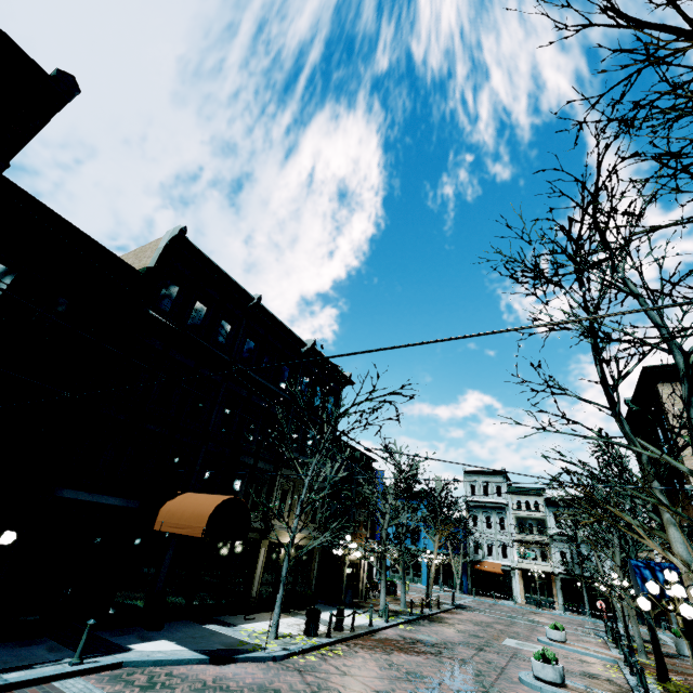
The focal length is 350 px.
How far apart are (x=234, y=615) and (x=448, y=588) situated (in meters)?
37.4

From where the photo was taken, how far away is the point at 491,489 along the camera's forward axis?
148ft

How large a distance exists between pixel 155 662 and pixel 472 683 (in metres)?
9.86

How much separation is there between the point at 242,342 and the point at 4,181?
10.5m

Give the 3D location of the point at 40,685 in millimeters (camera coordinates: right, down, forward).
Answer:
(-6628, 7355, 7508)

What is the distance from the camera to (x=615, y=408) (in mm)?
11289

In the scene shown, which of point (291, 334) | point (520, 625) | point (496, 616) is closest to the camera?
point (291, 334)

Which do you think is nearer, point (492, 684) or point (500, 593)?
point (492, 684)

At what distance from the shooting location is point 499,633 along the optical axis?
66.6 feet

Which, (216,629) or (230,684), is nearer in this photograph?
(230,684)

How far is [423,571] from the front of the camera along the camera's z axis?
44.1 meters

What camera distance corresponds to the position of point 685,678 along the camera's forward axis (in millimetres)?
15523

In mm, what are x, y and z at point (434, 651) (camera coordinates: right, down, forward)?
(3733, 12893, 14656)

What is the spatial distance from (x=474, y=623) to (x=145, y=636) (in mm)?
20875

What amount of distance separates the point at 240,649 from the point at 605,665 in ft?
56.9

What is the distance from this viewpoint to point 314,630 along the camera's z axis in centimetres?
1352

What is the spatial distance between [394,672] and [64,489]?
12.0 metres

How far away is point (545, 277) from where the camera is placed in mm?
12078

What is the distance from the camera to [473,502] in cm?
4534

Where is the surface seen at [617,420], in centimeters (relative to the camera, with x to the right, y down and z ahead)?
(813, 222, 1039)

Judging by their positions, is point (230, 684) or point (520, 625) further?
point (520, 625)

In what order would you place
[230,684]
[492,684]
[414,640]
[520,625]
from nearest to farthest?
[230,684]
[492,684]
[414,640]
[520,625]

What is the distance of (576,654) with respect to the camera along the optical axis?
17.8m
